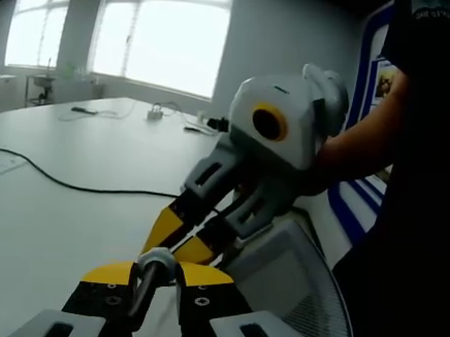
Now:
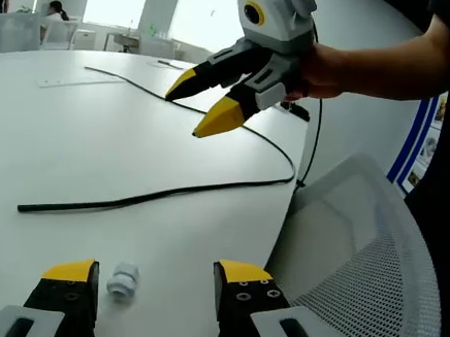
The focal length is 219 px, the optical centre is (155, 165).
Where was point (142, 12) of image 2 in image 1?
[60, 48]
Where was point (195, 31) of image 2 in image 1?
[113, 61]
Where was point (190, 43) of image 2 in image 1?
[108, 74]
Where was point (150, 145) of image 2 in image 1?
[44, 271]
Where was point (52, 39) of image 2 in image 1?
out of view
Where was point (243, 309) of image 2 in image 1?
on the gripper
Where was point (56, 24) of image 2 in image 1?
out of view
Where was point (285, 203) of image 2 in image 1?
hidden
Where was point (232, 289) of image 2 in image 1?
on the gripper
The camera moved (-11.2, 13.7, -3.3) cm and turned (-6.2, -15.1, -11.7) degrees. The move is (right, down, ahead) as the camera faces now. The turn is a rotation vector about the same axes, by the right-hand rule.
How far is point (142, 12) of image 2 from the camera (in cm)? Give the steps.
Match in image 1: (60, 48)
Lens distortion: too large to triangulate
Estimated depth ≈ 310.6 cm
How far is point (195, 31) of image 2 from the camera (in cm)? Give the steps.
Match in image 1: (113, 61)
Lens distortion: too large to triangulate
Estimated depth ≈ 271.8 cm
